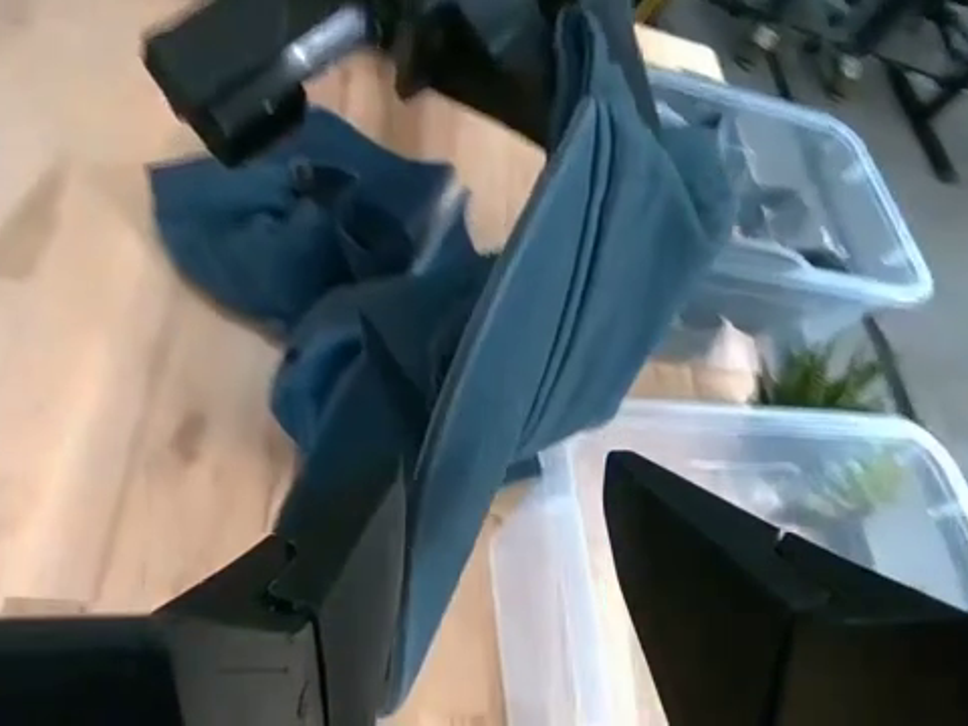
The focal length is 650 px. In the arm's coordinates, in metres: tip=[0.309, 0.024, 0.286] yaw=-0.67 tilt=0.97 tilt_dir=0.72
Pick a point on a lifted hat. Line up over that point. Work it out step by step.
Lifted hat: at (573, 303)
Going straight down, the gripper lands at: (335, 694)
Error right in the image: about 0.024 m
Error up in the image: about 0.056 m
Image right, in the arm's axes = (cos(yaw), sin(yaw)) = (cos(-0.67), sin(-0.67)) = (0.784, -0.621)
Image up, in the arm's axes = (-sin(yaw), cos(yaw)) = (0.621, 0.784)
Move = error right * image right + error up * image up = 0.024 * (0.784, -0.621) + 0.056 * (0.621, 0.784) = (0.054, 0.029) m
Goal = tip + move = (0.309, 0.024) + (0.054, 0.029) = (0.363, 0.053) m
Length of the move = sqrt(0.054^2 + 0.029^2) = 0.061 m
Lined up before the move (within 0.02 m)? 0.061 >= 0.02, so no
